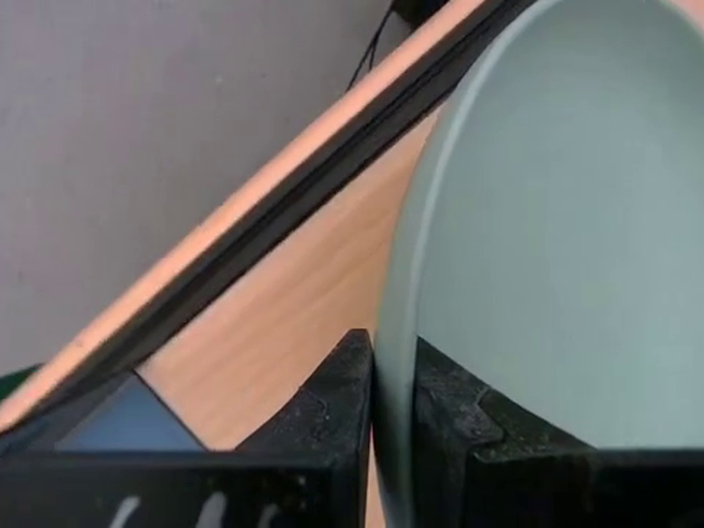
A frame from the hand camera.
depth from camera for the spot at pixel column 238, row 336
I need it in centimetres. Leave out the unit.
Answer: 17.9
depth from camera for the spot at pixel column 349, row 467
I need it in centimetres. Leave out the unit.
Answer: 4.8
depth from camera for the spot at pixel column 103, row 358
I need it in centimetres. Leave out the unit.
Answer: 20.3
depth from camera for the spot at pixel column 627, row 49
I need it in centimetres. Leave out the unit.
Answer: 14.5
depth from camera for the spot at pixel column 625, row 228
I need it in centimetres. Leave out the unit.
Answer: 17.4
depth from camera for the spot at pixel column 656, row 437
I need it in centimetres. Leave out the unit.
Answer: 18.2
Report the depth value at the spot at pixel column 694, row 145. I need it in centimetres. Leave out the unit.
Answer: 17.8
